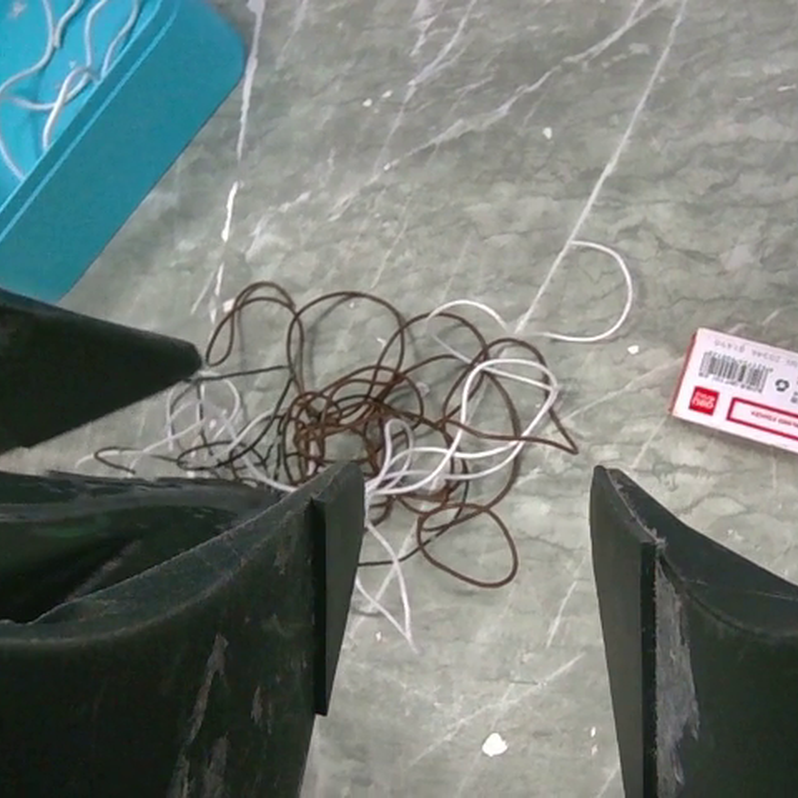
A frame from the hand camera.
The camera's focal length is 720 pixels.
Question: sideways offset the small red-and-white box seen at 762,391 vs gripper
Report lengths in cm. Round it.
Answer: right: 11

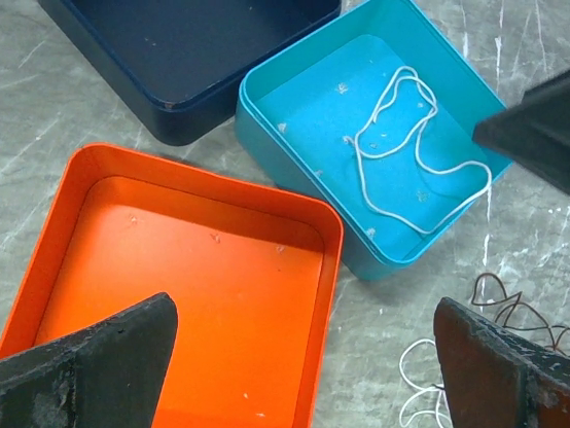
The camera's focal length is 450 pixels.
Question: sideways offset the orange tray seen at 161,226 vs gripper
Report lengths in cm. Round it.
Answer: left: 12

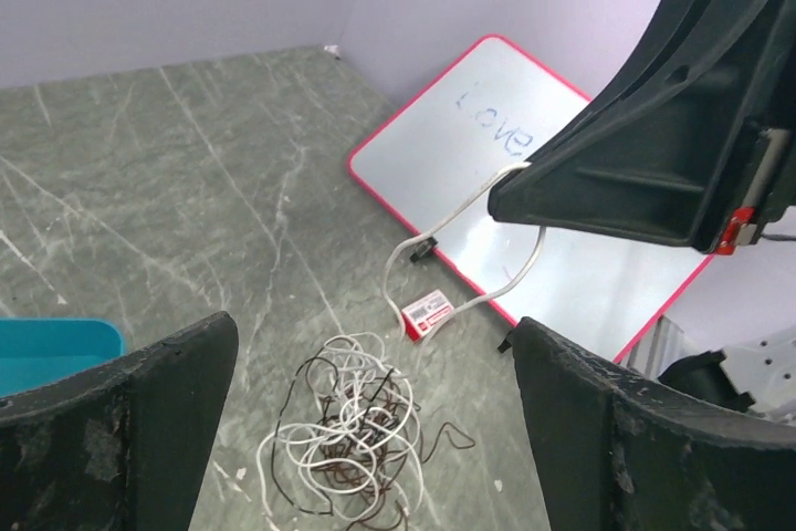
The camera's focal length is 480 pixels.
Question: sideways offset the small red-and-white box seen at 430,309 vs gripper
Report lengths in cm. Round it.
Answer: right: 5

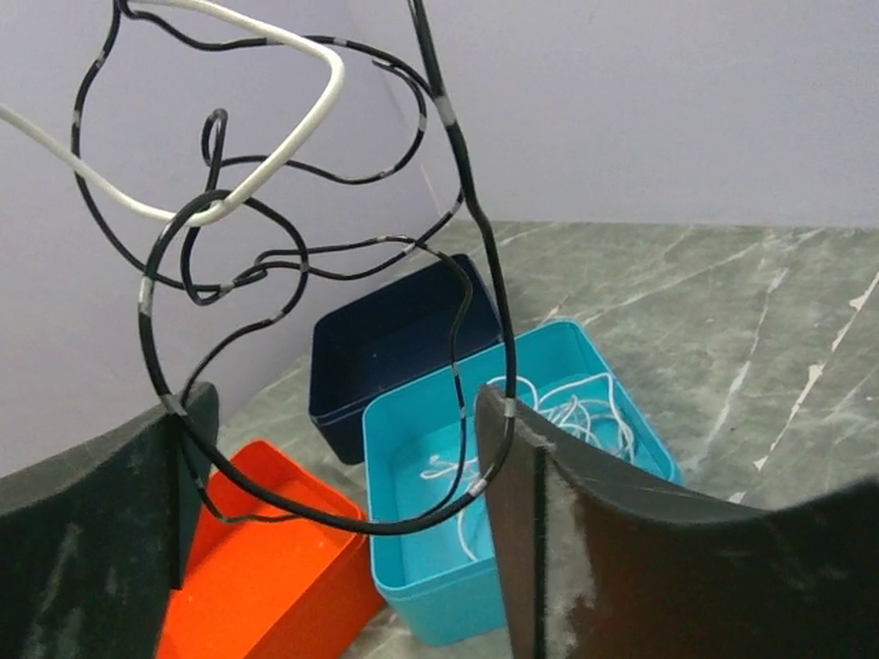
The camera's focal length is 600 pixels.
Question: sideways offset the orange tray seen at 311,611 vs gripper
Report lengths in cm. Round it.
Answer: left: 3

